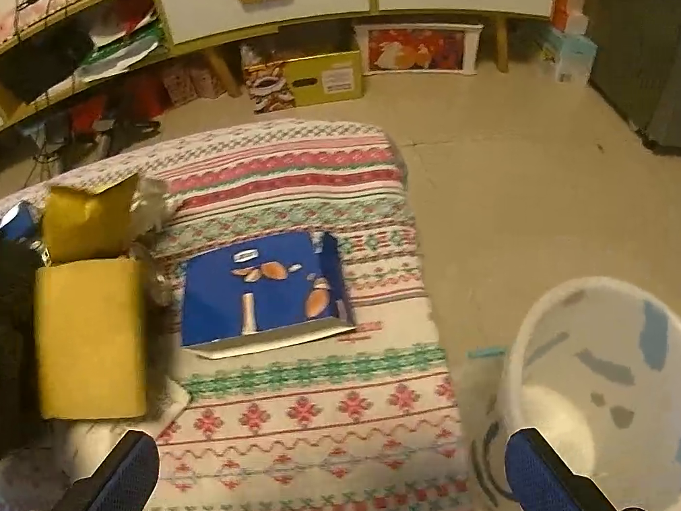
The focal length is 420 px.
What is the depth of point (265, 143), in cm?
34.2
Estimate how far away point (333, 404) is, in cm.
22.7
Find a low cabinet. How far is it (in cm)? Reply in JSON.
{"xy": [265, 3], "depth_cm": 72.6}
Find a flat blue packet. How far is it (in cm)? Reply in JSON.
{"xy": [265, 300], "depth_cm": 23.5}
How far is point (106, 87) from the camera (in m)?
0.848
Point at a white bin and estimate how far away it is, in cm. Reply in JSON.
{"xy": [615, 394], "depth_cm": 32.9}
